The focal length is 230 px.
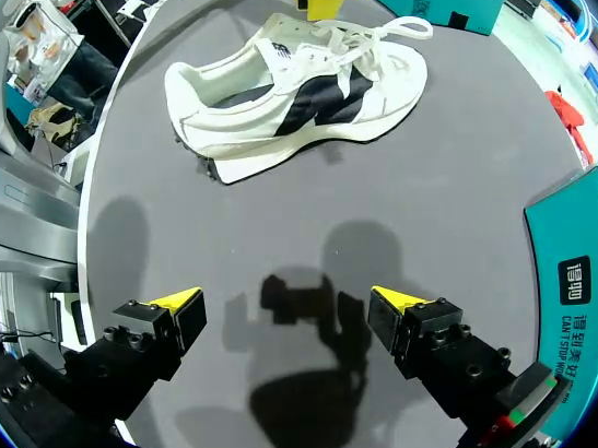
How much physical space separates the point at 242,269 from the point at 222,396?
145 millimetres

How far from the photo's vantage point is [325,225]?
21.7 cm

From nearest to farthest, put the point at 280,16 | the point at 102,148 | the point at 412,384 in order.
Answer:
the point at 280,16
the point at 412,384
the point at 102,148

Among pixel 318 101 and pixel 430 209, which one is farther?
pixel 430 209

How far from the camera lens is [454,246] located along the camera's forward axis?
19.9 cm

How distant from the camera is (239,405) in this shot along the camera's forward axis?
181mm

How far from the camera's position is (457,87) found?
9.54 inches

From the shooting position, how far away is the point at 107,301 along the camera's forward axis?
0.218m

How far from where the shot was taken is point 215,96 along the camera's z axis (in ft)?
0.618

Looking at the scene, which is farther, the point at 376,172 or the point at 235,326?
the point at 376,172

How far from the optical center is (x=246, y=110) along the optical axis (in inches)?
6.12

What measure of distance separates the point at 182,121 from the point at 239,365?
0.748ft

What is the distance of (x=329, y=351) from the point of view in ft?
0.623

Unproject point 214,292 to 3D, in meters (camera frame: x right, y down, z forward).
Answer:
(-0.082, 0.069, 0.212)

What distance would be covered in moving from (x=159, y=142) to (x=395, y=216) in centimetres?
31.0

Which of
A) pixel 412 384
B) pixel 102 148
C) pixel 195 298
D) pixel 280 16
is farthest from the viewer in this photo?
pixel 102 148

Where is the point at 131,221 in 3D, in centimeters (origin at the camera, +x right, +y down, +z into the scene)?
(-21.2, 0.0, 24.0)

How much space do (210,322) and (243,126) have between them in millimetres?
186

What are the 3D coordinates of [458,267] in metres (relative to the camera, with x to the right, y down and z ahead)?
(0.164, 0.046, 0.194)

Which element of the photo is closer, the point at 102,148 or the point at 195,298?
the point at 195,298

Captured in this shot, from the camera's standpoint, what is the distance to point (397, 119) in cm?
21.4

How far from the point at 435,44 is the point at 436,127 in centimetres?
22.4

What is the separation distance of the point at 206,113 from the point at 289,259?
0.146m
